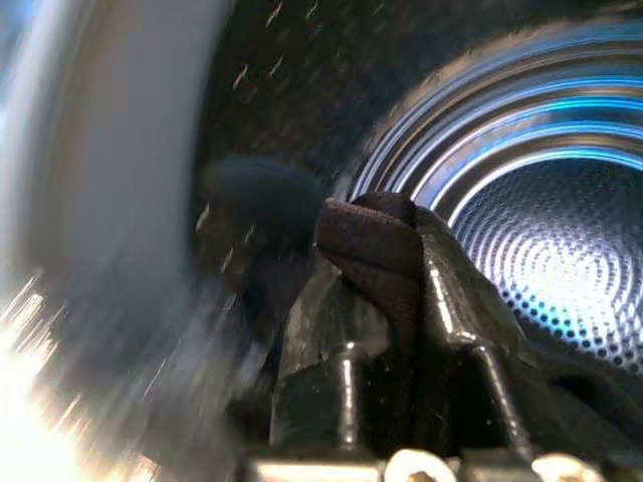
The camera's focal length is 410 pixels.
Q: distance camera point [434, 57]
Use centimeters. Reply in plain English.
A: Point [434, 57] sits 52.0 cm from the camera.
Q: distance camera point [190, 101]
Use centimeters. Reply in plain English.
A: Point [190, 101] sits 22.1 cm from the camera.
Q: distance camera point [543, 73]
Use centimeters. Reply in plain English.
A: Point [543, 73] sits 52.9 cm from the camera.
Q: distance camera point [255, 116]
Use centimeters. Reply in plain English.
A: Point [255, 116] sits 37.3 cm from the camera.
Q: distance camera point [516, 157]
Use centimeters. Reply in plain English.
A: Point [516, 157] sits 56.2 cm from the camera.
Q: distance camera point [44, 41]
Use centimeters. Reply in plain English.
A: Point [44, 41] sits 15.1 cm from the camera.
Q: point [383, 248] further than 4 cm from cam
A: yes
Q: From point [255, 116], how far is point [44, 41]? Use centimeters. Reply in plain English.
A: distance from point [255, 116] to point [44, 41] is roughly 22.9 cm
